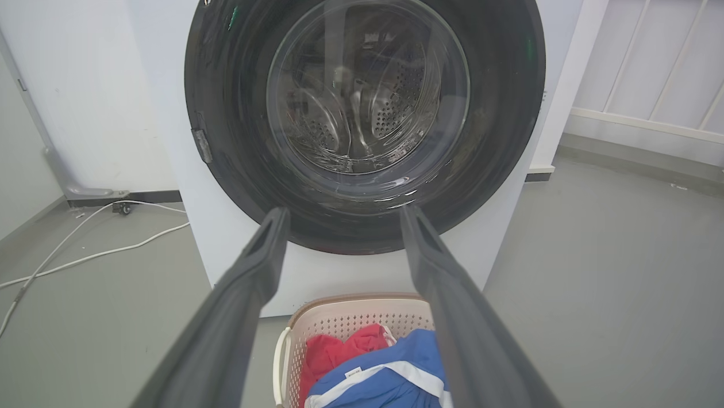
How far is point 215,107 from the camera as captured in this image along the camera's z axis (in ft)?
1.177

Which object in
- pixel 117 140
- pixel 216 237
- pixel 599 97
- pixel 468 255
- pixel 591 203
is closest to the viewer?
pixel 216 237

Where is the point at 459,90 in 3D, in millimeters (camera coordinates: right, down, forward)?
(149, -175, 432)

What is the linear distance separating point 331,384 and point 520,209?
948 millimetres

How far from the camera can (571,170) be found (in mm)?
1388

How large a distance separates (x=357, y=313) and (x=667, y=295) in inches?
33.96

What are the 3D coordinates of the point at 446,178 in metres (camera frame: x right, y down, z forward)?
(0.139, -0.043, 0.472)

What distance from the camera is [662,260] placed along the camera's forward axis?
0.856 metres

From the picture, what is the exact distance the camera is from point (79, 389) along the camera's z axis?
1.692 ft

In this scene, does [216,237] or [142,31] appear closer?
[142,31]

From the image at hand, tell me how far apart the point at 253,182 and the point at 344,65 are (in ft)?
0.720

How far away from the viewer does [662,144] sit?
146.0cm

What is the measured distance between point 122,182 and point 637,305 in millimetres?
1671

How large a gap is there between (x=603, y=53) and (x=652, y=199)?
842 mm

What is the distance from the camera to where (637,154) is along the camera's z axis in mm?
1498

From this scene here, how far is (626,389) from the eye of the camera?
1.798 feet

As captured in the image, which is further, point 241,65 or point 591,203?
point 591,203

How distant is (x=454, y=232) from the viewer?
57.2cm

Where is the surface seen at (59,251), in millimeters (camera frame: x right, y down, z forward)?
(-948, 149, 833)

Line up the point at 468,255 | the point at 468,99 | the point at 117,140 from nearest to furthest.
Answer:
the point at 468,99, the point at 468,255, the point at 117,140

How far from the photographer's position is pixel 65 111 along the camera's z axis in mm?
848

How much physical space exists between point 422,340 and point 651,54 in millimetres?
1876
